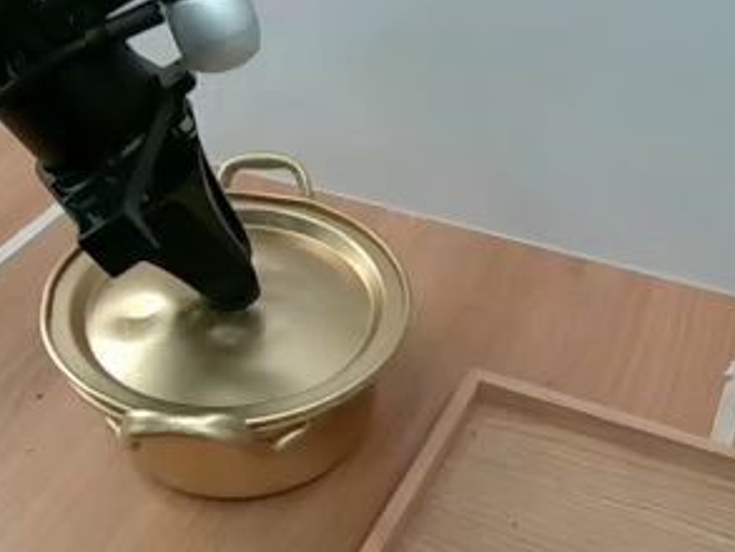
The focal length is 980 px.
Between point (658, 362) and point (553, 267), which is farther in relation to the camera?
point (553, 267)

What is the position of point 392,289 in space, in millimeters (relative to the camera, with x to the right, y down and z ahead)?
(13, 7, 472)

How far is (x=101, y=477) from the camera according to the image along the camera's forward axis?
47.7cm

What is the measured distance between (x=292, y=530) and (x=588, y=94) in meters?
0.289

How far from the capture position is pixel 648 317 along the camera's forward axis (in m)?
0.562

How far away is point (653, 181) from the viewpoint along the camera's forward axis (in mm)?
560

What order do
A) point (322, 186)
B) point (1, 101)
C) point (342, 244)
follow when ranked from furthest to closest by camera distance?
point (322, 186) > point (342, 244) > point (1, 101)

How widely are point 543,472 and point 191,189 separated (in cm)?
21.0

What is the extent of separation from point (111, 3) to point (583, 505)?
290 mm

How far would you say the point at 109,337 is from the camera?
1.498 ft

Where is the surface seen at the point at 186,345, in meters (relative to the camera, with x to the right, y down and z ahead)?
(-0.081, 0.032, 0.445)

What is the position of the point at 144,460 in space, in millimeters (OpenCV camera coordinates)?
(-103, 86, 453)

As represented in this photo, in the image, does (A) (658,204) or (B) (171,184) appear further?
(A) (658,204)

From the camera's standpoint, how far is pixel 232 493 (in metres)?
0.454

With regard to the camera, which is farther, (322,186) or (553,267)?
(322,186)

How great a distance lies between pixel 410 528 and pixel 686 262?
0.845 feet

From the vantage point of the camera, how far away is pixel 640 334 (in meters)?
0.550

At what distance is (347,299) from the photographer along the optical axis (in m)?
0.473

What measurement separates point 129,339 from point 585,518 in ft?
0.740

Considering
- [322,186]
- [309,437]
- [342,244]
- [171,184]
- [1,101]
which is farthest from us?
[322,186]

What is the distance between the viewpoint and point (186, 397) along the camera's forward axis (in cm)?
42.1

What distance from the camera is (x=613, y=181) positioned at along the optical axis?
1.876ft

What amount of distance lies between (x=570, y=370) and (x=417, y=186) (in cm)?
17.4
